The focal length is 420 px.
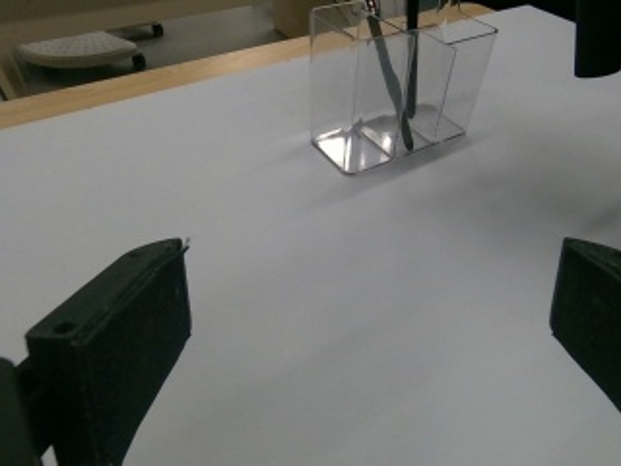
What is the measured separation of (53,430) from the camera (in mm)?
62

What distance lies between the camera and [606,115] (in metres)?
0.38

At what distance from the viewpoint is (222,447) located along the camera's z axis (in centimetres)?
18.3

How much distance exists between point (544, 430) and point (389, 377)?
0.07 metres

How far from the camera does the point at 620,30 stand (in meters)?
0.23

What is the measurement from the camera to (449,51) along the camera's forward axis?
0.28m

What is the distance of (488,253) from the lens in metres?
0.26

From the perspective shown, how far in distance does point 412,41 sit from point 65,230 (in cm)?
25.1

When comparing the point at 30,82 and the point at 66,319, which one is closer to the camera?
the point at 66,319

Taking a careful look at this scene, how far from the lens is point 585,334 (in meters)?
0.09

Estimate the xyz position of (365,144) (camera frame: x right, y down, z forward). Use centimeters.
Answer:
(4.0, -6.3, 30.1)

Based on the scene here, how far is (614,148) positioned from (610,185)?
5.6 centimetres

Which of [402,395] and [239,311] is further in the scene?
[239,311]

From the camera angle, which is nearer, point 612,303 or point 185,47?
point 612,303

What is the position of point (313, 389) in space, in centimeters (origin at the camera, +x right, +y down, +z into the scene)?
(0.2, 7.5, 20.1)

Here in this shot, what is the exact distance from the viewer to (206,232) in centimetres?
27.5

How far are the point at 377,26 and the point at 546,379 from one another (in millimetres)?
245
